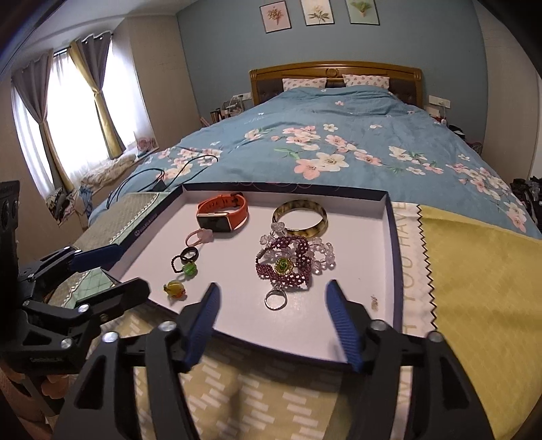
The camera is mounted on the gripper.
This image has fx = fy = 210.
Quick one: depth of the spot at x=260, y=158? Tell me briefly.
The spot at x=260, y=158 appears at a camera distance of 51.8 centimeters.

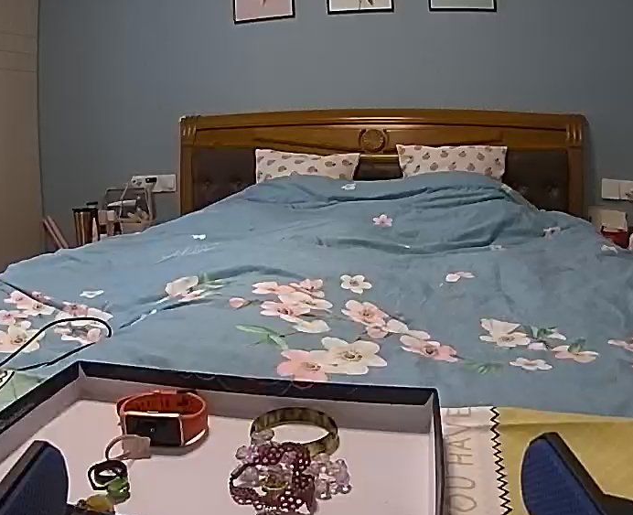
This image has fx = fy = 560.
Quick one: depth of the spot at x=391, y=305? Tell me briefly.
The spot at x=391, y=305 appears at a camera distance of 99.1 centimeters.

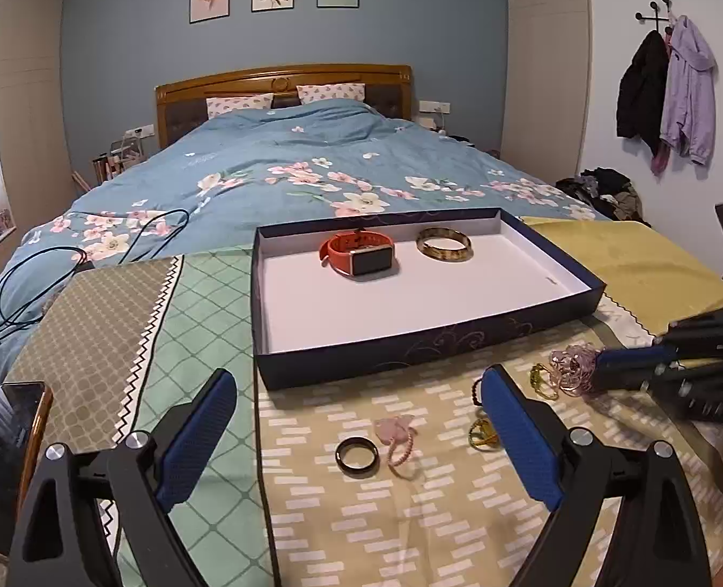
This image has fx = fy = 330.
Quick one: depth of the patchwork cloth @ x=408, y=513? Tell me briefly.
The patchwork cloth @ x=408, y=513 appears at a camera distance of 13.3 centimeters.

